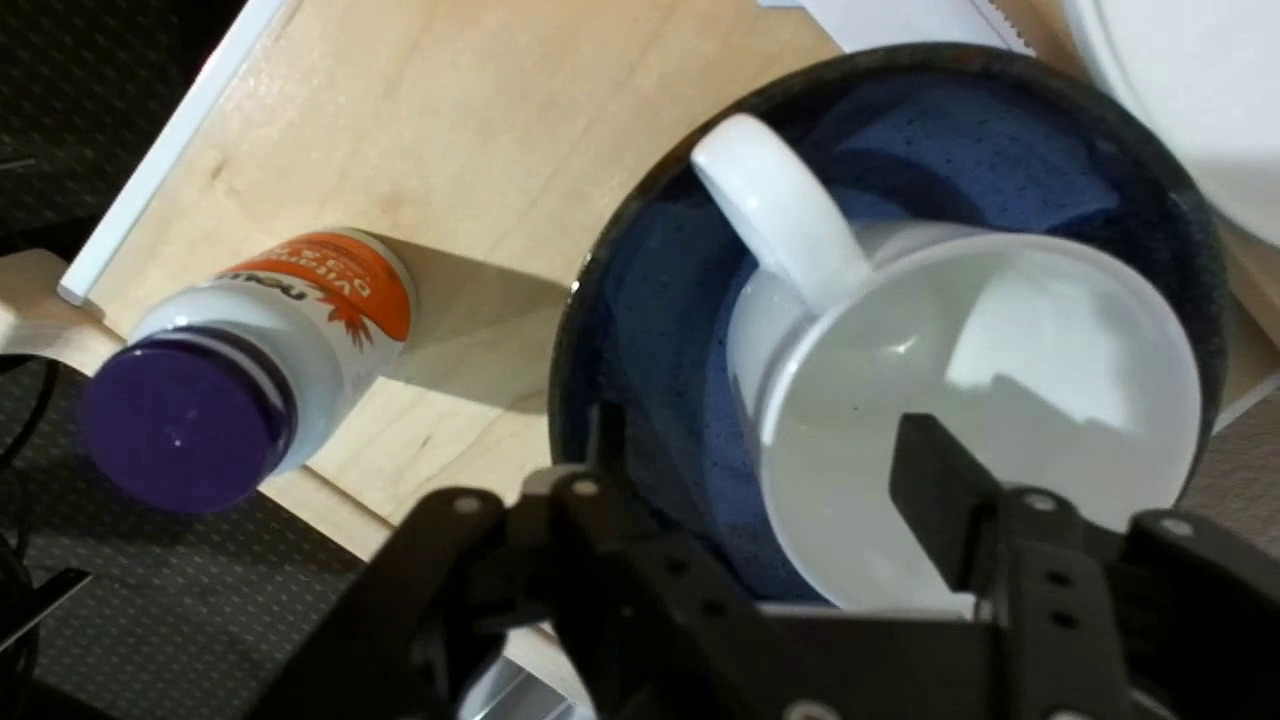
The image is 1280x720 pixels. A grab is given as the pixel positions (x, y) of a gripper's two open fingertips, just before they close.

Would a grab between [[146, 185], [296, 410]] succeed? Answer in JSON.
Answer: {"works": false, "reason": "finger_hits_object"}

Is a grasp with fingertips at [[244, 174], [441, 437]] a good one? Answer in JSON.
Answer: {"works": false, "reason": "slips"}

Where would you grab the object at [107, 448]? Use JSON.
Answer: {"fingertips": [[202, 197], [290, 514]]}

